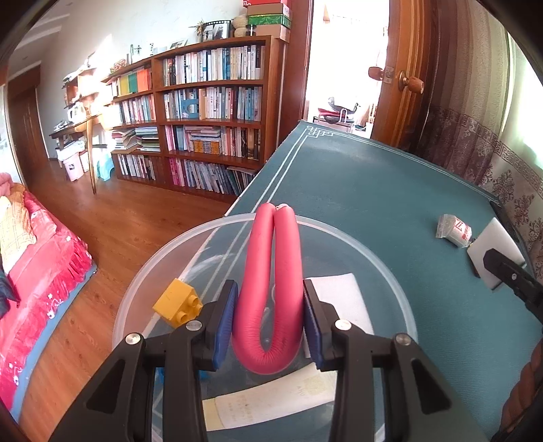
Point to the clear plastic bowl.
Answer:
[366,283]

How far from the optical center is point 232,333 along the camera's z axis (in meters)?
0.097

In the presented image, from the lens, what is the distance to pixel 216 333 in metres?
0.074

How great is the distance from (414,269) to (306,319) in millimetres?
185

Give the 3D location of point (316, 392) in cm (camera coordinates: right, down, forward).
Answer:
(3.2, 10.4, 10.5)

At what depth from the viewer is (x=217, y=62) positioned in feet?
2.854

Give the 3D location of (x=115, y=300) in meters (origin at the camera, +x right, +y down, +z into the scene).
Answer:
(-0.762, 0.336, 0.796)

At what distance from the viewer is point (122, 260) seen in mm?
987

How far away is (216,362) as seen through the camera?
0.215 ft

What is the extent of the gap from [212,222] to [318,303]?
5.10 inches

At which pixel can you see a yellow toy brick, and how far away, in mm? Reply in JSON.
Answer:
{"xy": [176, 303], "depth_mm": 133}

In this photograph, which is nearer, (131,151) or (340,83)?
(131,151)

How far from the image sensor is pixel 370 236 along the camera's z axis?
23.3 cm

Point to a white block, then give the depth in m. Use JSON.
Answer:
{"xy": [339, 296], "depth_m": 0.143}

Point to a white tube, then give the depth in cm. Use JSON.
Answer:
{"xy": [272, 401], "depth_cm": 9.6}

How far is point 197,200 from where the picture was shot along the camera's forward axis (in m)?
1.445

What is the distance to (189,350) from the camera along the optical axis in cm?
6.3

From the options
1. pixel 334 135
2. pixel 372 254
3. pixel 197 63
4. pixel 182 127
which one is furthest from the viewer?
pixel 182 127

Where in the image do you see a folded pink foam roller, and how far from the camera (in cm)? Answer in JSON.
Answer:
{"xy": [288, 292], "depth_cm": 10.1}

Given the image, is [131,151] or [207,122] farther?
[131,151]

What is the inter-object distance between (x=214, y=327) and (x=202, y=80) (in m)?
1.357

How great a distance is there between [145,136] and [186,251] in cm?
162.7
